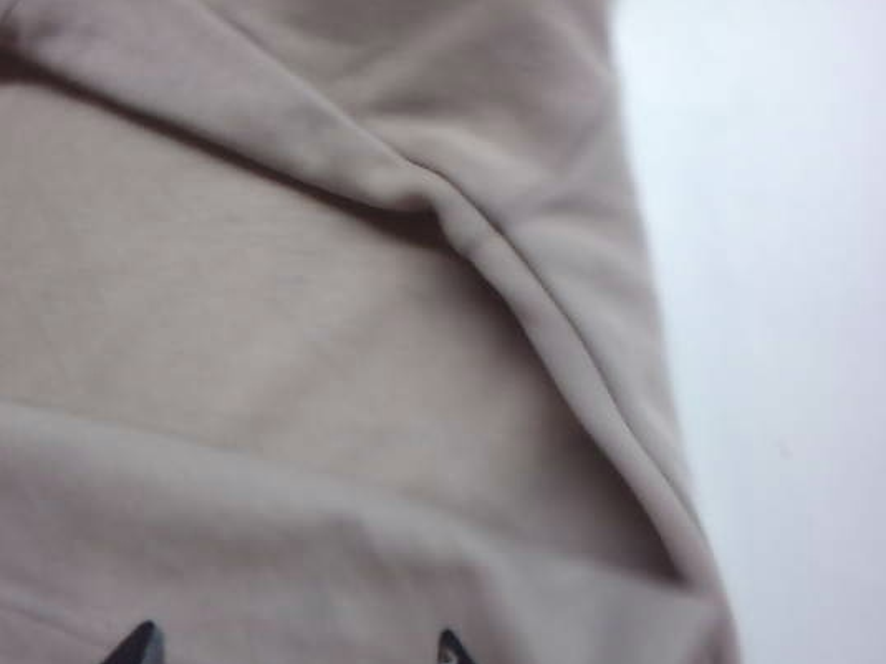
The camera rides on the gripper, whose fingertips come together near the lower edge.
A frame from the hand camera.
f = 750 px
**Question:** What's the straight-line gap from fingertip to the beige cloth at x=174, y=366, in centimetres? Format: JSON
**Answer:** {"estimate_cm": 11.8}

